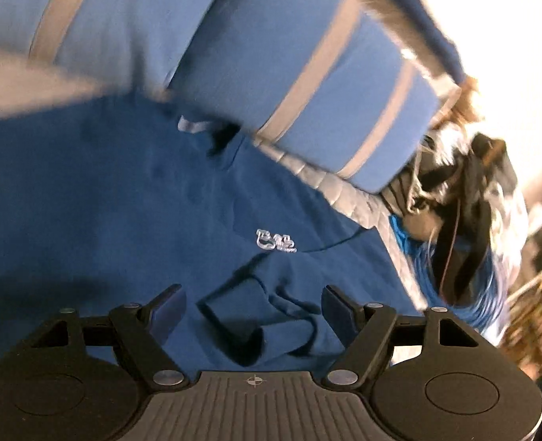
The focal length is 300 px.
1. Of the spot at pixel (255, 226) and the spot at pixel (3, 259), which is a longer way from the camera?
That would be the spot at pixel (255, 226).
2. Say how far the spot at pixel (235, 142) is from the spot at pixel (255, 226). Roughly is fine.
124 millimeters
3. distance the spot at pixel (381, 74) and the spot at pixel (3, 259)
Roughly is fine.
Roughly 596 millimeters in a straight line.
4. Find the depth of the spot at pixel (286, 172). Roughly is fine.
457 millimeters from the camera.
